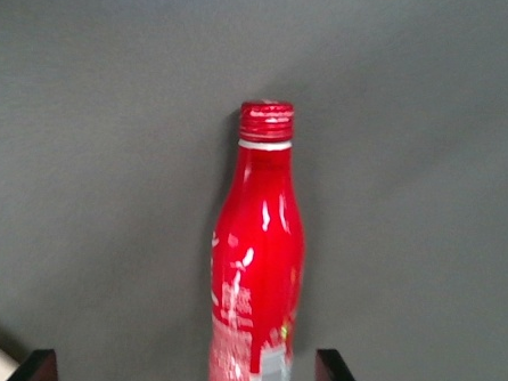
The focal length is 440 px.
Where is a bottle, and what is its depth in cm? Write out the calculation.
Pixel: (257, 240)
Edge pixels: (211, 261), (302, 263)
Apparent size = √((302 − 211)² + (263 − 261)²) = 91 px
Real size ≈ 5.0 cm
Depth = focal length × real size / apparent size = 440 × 5.0 / 91 = 24.2 cm
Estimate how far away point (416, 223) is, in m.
0.278
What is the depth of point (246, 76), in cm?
23.8
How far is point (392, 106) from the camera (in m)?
0.252
